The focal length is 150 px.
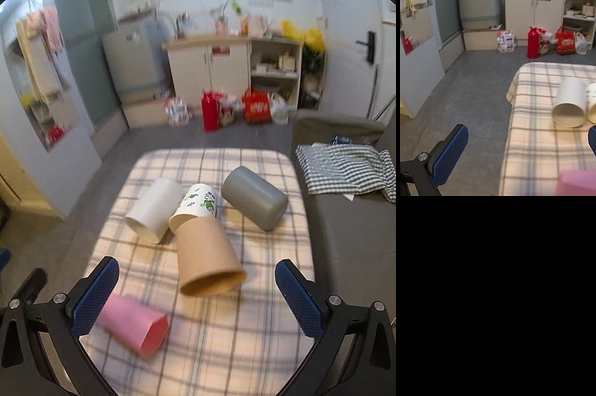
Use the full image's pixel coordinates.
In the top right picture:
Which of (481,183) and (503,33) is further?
(503,33)

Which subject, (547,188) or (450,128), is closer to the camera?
(547,188)

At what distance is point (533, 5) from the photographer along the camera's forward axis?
140.4cm

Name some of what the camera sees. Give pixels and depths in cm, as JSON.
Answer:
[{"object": "white cup", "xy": [569, 102], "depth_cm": 24.0}]

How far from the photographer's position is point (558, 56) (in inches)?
60.87

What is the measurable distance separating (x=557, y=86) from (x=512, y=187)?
0.288m

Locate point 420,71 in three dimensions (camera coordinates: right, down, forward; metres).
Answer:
(-0.661, -0.203, 1.086)

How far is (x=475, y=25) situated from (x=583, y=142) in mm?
1774

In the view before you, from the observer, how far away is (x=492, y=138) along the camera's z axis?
0.865 m

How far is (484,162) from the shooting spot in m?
0.751

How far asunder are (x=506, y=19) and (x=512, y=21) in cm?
9.1

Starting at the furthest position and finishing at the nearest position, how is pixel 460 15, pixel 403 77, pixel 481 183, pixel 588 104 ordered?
1. pixel 460 15
2. pixel 403 77
3. pixel 481 183
4. pixel 588 104

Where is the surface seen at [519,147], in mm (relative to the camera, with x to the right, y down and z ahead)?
(37, 94, 261)

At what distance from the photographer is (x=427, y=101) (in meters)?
1.179

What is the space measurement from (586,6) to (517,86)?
1.799 meters

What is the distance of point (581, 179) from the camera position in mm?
151

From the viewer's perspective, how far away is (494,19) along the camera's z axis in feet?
5.099

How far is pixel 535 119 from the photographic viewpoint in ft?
1.001
